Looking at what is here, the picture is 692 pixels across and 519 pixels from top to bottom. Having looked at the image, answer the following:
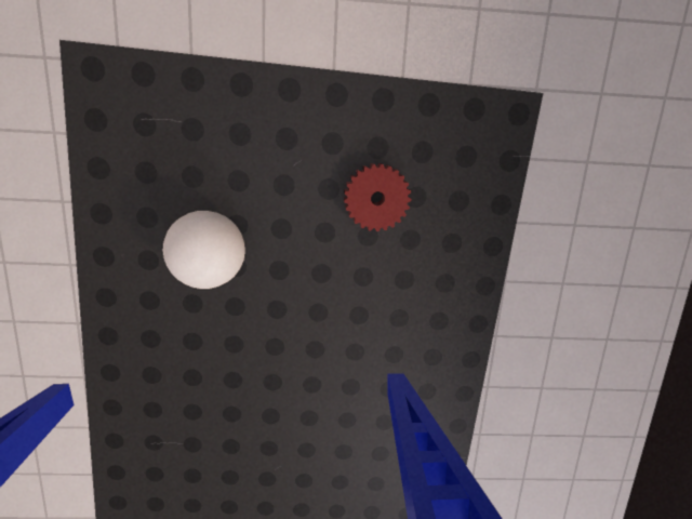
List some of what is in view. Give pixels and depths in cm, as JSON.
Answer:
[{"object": "gear", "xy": [388, 202], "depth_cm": 33.0}, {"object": "ball", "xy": [203, 249], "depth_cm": 29.2}]

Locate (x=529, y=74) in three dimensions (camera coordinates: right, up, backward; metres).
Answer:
(0.136, 0.137, -0.324)

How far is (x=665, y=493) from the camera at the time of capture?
1.725 feet

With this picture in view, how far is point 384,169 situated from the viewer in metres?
0.323

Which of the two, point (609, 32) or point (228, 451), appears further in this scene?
point (228, 451)

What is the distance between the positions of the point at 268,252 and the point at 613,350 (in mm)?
317

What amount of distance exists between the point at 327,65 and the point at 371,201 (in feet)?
0.340

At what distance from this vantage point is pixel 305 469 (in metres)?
0.412

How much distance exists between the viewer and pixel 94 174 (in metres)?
0.329

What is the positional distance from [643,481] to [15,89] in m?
0.780

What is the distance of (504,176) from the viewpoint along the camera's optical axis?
34.3cm

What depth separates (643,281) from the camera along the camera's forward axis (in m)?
0.375

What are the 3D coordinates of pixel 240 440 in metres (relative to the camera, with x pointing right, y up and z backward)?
(-0.096, -0.166, -0.399)

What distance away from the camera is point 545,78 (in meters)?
0.325

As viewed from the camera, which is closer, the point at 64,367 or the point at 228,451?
the point at 64,367

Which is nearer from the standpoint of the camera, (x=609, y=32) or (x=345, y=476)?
(x=609, y=32)

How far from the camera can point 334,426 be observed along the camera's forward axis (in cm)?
40.0

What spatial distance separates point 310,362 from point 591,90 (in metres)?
0.311
